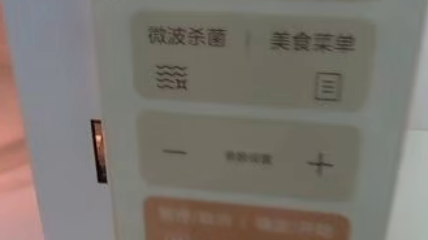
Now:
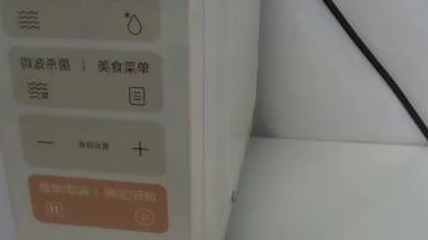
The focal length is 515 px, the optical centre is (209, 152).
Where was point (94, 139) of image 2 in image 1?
[250, 149]
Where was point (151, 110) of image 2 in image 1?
[347, 109]
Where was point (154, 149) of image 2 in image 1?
[341, 165]
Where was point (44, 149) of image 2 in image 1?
[172, 162]
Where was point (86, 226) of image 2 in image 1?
out of view
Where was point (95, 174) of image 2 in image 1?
[245, 198]
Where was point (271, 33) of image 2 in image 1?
hidden
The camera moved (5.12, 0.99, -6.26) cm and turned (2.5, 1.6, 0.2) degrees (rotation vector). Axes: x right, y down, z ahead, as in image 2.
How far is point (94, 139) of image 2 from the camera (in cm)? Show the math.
In image 1: (250, 149)
Lens distortion: small
With the camera's turn undone = (250, 149) rotated by (-2.5, -1.6, -0.2) degrees = (236, 171)
Disparity in x = 236 - 94 = 142 px
Pixels from centre = 236 - 209 = 27 px
Depth = (focal length * move right - pixels from centre * move ahead) / disparity = (515 * 5.12 - 27 * (-6.26)) / 142 = (2636.8 - (-169.02)) / 142 = 2805.82 / 142 = 19.8 cm
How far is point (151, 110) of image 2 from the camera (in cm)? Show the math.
In image 1: (347, 109)
Lens distortion: small
With the camera's turn undone = (347, 109) rotated by (-2.5, -1.6, -0.2) degrees = (331, 131)
Disparity in x = 331 - 151 = 180 px
Pixels from centre = 331 - 209 = 122 px
Depth = (focal length * move right - pixels from centre * move ahead) / disparity = (515 * 5.12 - 122 * (-6.26)) / 180 = (2636.8 - (-763.72)) / 180 = 3400.52 / 180 = 18.9 cm
